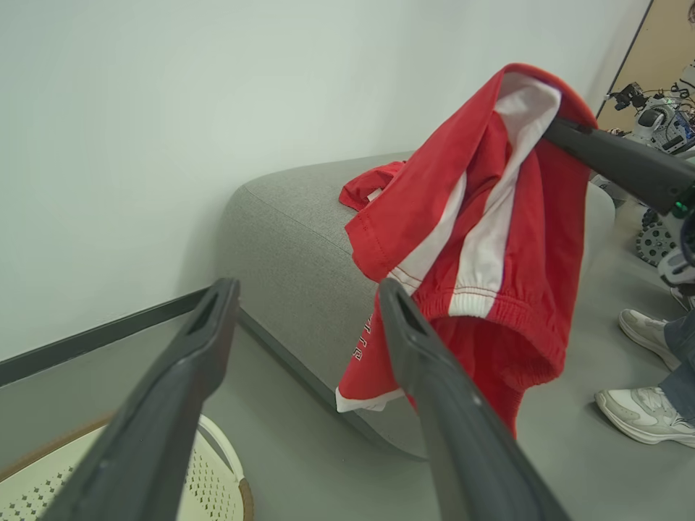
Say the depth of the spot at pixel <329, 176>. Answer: 68.4 cm
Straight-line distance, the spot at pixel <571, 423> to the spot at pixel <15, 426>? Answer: 104.5 cm
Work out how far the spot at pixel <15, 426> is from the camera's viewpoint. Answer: 46.5 cm
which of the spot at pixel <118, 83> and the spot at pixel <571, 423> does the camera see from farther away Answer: The spot at pixel <571, 423>
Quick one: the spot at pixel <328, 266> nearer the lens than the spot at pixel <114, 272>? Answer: Yes
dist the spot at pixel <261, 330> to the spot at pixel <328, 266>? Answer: 22.7 cm
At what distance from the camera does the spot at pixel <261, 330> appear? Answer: 65.1 cm
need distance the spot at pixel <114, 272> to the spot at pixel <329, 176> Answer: 43.9 cm
